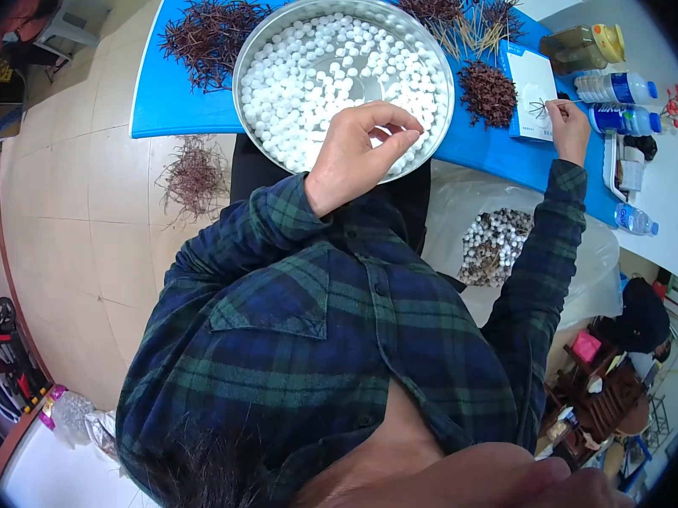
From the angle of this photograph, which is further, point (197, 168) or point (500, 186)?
point (197, 168)

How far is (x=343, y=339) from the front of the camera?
174mm

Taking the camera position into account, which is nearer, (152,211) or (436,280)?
(436,280)

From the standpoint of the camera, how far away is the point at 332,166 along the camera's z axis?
214mm

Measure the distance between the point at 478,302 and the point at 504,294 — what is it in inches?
10.20

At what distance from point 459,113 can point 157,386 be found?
47.7cm

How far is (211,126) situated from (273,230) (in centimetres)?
21.6

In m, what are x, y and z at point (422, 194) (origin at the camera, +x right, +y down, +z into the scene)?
(0.177, -0.127, 0.525)

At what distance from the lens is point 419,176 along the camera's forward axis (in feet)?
1.715

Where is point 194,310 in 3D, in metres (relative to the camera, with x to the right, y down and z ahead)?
(-0.126, 0.050, 0.200)

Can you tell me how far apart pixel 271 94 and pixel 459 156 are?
28.8cm

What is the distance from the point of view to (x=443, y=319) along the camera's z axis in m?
0.199

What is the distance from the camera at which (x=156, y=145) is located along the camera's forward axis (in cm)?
90.1

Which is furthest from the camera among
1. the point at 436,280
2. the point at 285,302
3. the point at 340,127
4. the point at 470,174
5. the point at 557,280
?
the point at 470,174

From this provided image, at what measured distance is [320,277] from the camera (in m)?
0.199

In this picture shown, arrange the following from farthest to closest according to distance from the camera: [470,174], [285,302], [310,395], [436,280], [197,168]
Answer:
[197,168]
[470,174]
[436,280]
[285,302]
[310,395]

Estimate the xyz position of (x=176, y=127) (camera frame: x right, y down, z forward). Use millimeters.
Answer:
(-243, -193, 304)

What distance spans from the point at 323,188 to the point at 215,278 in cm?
15.4

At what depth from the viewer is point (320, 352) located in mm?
165

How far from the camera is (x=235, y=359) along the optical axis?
15.5 cm

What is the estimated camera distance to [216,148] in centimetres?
93.0

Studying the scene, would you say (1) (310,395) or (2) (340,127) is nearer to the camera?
(1) (310,395)

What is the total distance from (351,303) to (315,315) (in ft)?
0.102
